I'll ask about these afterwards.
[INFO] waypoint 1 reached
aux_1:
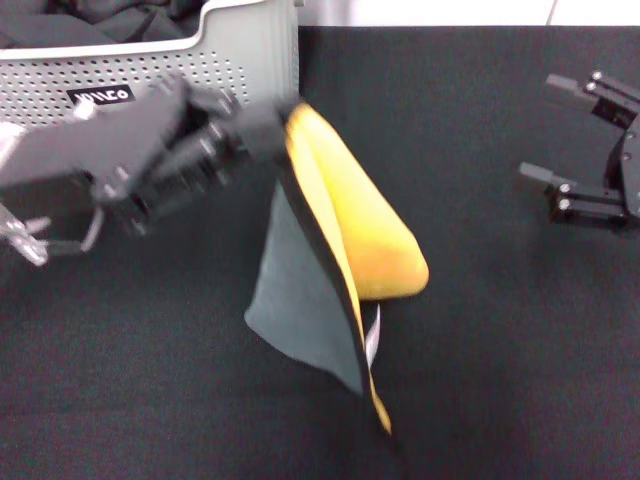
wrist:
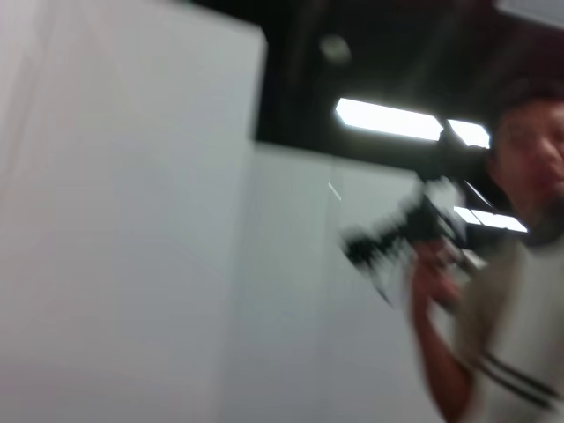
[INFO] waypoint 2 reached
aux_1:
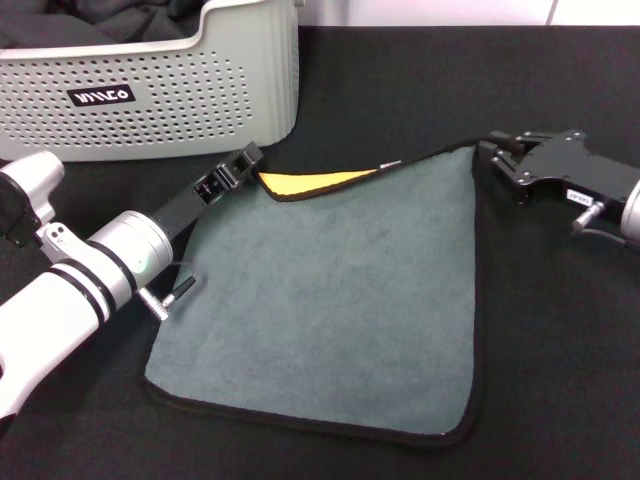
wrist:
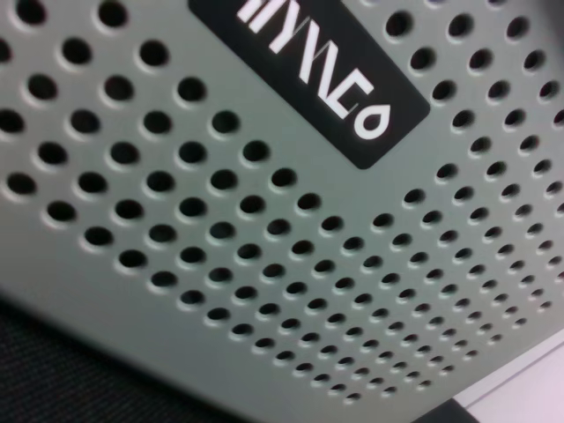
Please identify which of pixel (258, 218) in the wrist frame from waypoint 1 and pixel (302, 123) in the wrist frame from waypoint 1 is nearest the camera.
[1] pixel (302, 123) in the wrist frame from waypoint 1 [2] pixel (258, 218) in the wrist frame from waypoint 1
2

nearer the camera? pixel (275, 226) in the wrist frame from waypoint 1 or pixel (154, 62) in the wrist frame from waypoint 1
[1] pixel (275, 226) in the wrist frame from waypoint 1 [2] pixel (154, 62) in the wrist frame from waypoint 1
2

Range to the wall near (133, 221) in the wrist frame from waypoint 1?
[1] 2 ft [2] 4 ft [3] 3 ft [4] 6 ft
3

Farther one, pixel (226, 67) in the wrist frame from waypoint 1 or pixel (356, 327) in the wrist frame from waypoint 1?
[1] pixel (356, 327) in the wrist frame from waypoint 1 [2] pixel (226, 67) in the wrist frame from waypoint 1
1

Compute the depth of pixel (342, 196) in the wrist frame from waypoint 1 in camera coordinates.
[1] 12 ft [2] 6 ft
2

